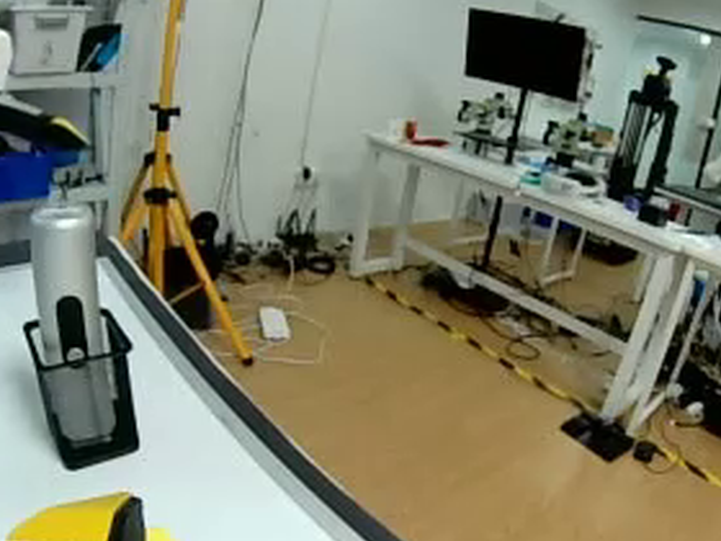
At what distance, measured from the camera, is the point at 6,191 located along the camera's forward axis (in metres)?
1.595

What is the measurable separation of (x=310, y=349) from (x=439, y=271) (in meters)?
1.165

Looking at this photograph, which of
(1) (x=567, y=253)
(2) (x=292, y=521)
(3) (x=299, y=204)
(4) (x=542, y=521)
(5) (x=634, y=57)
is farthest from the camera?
(5) (x=634, y=57)

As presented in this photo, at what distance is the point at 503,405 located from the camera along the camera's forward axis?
6.218 ft

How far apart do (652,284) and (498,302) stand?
1146mm

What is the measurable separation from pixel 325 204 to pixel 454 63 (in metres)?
1.355

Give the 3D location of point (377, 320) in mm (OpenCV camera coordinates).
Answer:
(73, 222, 2407)

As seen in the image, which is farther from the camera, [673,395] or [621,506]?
[673,395]

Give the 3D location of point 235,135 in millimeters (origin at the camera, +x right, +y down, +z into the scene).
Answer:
(-653, -683, 2680)

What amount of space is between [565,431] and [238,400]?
5.195 ft

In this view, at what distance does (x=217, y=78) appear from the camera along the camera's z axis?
2.495 meters

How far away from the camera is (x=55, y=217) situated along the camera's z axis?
0.333 m

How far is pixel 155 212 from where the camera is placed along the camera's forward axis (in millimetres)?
1805

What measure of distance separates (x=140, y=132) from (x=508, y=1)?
9.330 ft

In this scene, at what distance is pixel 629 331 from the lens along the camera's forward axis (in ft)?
8.534

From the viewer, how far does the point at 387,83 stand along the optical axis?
3205 mm

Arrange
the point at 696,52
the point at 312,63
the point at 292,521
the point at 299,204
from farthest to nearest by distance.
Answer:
1. the point at 696,52
2. the point at 299,204
3. the point at 312,63
4. the point at 292,521

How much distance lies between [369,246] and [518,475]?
6.182 ft

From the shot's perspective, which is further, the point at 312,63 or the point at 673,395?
the point at 312,63

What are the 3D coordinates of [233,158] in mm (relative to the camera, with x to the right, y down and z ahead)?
(-667, -569, 2712)

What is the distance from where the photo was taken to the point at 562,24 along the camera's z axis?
6.904ft

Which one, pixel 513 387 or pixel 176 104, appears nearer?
pixel 513 387

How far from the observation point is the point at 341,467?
151.6 centimetres
